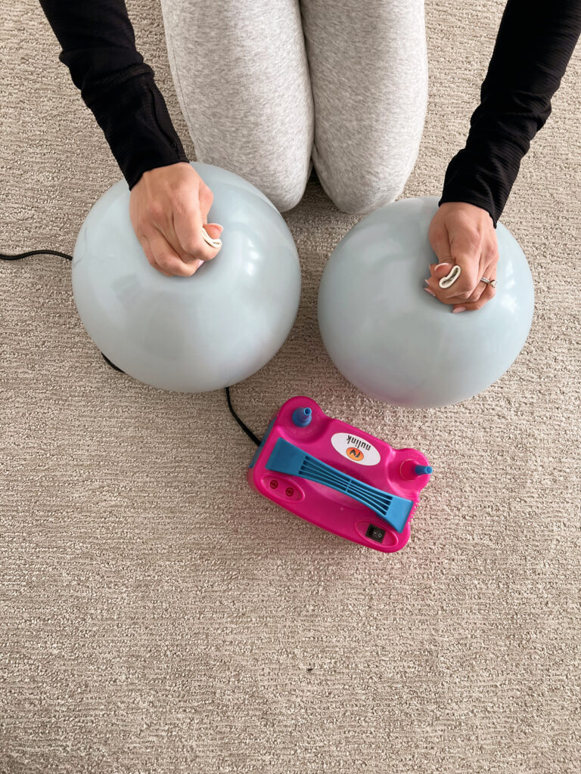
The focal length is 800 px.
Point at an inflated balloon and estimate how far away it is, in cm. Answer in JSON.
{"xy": [196, 304], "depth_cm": 82.7}
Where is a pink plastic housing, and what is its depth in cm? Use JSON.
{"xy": [345, 461], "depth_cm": 97.6}
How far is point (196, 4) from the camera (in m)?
0.85
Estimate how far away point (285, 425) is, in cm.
100.9
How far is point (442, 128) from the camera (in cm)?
117.2
